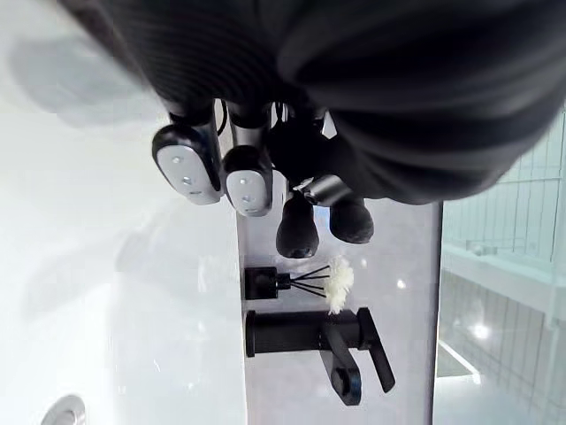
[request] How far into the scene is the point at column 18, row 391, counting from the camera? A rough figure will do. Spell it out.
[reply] Fifteen centimetres.
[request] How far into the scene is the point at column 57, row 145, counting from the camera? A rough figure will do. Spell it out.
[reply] Eighteen centimetres.
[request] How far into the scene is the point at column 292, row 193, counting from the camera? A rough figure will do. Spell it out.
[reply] Twelve centimetres.
